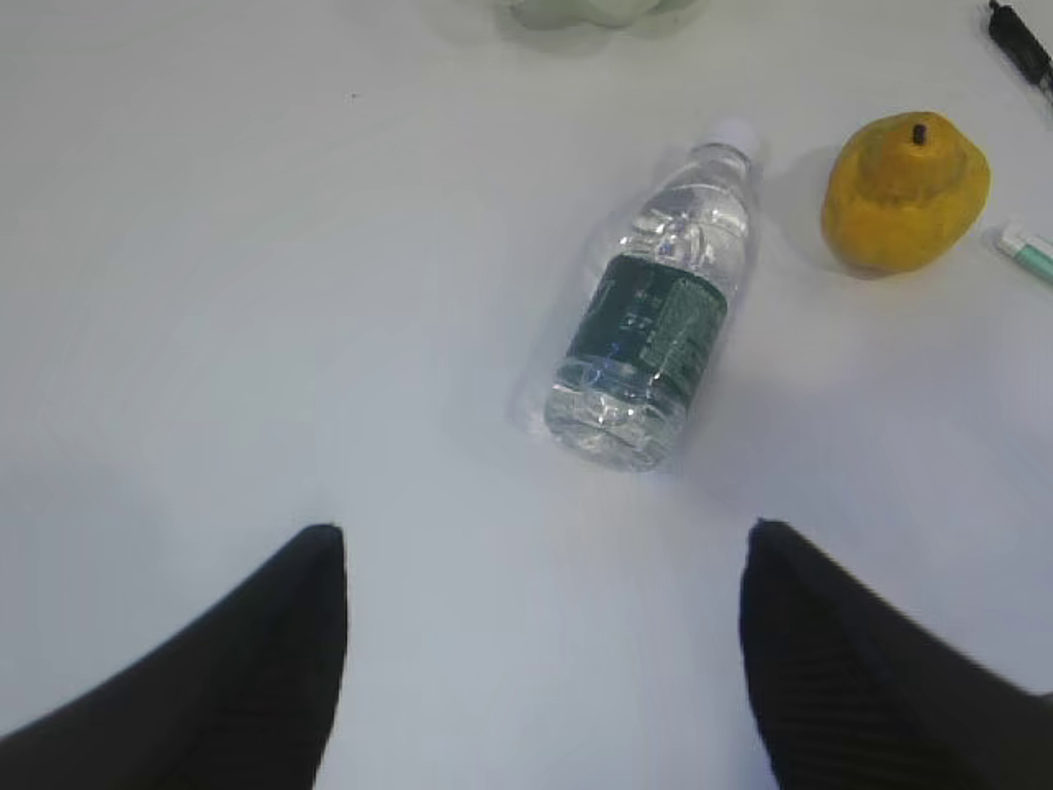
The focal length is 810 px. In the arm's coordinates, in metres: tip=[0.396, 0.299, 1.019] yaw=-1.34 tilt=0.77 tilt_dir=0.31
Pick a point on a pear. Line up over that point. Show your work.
Pear: at (905, 193)
Going straight down, the gripper lands at: (573, 665)
Error right in the image ≈ 0.145 m
Error up in the image ≈ 0.190 m
Image right, in the arm's axes = (cos(yaw), sin(yaw)) = (cos(-1.34), sin(-1.34)) = (0.229, -0.973)
Image up, in the arm's axes = (-sin(yaw), cos(yaw)) = (0.973, 0.229)
Move = error right · image right + error up · image up = 0.145 · (0.229, -0.973) + 0.190 · (0.973, 0.229) = (0.218, -0.098) m
Goal = tip + move = (0.396, 0.299) + (0.218, -0.098) = (0.614, 0.201) m
Length of the move = √(0.218² + (-0.098)²) = 0.239 m
Lined up already (within 0.02 m)? 0.239 ≥ 0.02, so no
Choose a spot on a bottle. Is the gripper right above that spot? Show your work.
Bottle: at (650, 315)
Going straight down, the gripper lands at: (573, 665)
Error right in the image ≈ 0.035 m
Error up in the image ≈ 0.138 m
Image right, in the arm's axes = (cos(yaw), sin(yaw)) = (cos(-1.34), sin(-1.34)) = (0.229, -0.973)
Image up, in the arm's axes = (-sin(yaw), cos(yaw)) = (0.973, 0.229)
Move = error right · image right + error up · image up = 0.035 · (0.229, -0.973) + 0.138 · (0.973, 0.229) = (0.142, -0.002) m
Goal = tip + move = (0.396, 0.299) + (0.142, -0.002) = (0.538, 0.297) m
Length of the move = √(0.142² + (-0.002)²) = 0.142 m
Lined up (within 0.02 m)? 0.142 ≥ 0.02, so no
